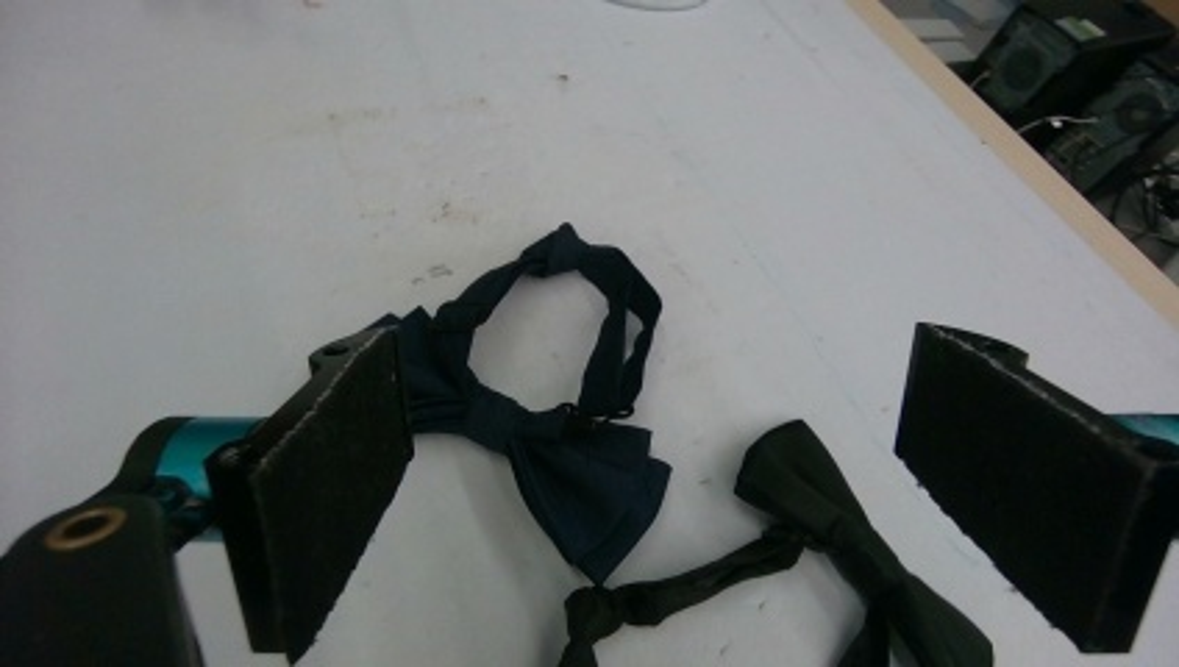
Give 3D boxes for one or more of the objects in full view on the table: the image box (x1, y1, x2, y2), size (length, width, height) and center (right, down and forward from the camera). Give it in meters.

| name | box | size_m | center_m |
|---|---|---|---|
| navy blue bow tie | [378, 225, 670, 584] | [0.108, 0.101, 0.022] | [-0.006, 0.015, 0.212] |

